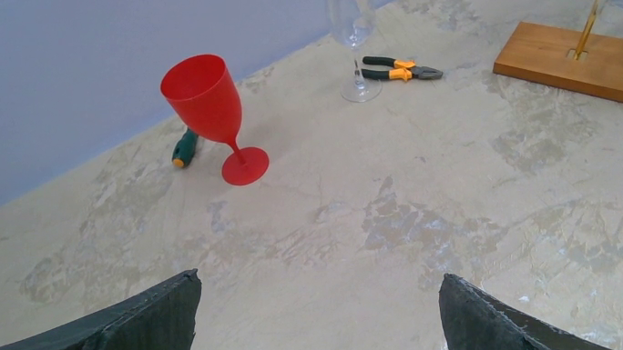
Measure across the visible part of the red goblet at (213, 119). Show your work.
Real size ≈ 18.3 cm
Edge pixels: (184, 60), (246, 183)
Size in the image = sqrt((246 - 184)^2 + (183 - 60)^2) = 138 px
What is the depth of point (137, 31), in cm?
59.2
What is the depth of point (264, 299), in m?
0.47
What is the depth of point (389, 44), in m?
0.71
